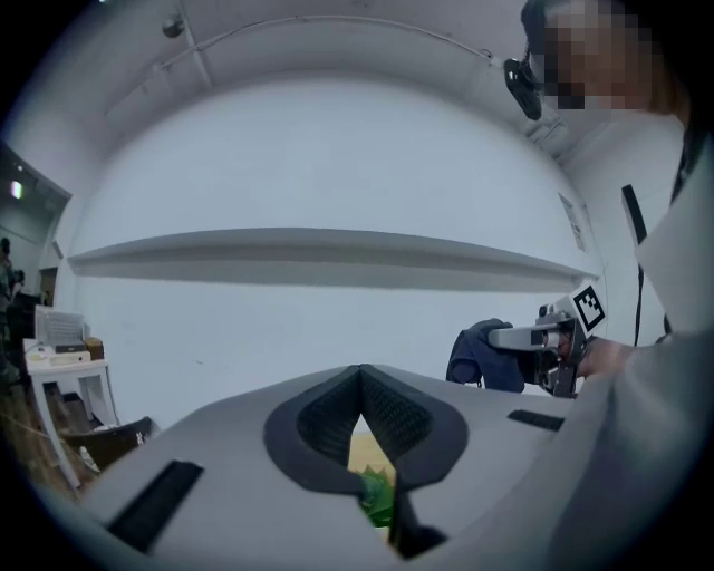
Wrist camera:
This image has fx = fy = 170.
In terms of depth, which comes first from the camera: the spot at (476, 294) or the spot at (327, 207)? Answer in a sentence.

Between the spot at (476, 294) and the spot at (327, 207), the one closer to the camera is the spot at (327, 207).

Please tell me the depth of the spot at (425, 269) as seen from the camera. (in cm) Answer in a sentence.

The z-distance from the camera to the spot at (425, 269) is 68.8cm.

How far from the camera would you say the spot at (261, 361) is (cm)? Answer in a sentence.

The distance between the lens and the spot at (261, 361) is 55.4cm.

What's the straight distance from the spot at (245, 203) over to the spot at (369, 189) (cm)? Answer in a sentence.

As the crow flies, the spot at (245, 203) to the spot at (369, 189) is 43.5cm.

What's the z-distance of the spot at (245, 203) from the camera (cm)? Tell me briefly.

The camera is separated from the spot at (245, 203) by 48.4cm.

